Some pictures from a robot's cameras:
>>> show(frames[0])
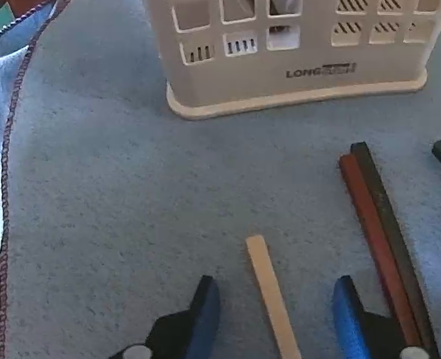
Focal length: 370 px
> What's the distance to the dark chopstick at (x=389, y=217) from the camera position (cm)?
Approx. 12.6 centimetres
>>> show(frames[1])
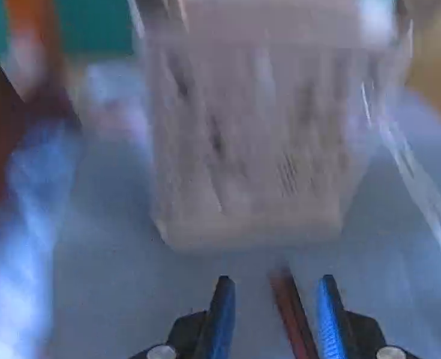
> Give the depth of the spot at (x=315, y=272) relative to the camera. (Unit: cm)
Approx. 23.3 centimetres
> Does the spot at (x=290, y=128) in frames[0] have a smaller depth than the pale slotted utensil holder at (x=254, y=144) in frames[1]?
Yep
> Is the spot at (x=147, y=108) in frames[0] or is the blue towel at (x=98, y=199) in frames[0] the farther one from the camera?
The spot at (x=147, y=108) in frames[0]
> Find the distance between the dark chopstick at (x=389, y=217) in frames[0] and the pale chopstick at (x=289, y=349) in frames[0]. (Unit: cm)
Approx. 6.1 centimetres
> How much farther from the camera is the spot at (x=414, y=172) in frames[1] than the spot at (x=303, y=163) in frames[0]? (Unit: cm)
14.9 centimetres
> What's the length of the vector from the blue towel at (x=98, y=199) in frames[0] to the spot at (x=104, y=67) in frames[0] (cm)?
Approx. 7.1 centimetres
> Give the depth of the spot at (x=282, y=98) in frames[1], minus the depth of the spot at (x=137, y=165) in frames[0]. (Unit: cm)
2.3 centimetres
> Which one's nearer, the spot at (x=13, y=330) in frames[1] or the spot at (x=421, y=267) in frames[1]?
The spot at (x=13, y=330) in frames[1]
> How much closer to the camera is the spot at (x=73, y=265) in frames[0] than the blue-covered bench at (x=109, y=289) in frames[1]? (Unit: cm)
8.1 centimetres
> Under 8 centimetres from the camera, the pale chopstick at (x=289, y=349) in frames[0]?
Nope
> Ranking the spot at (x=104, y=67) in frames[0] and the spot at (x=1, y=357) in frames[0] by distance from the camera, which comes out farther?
The spot at (x=104, y=67) in frames[0]
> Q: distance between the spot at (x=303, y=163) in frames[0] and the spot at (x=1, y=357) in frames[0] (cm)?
Approx. 13.9 centimetres
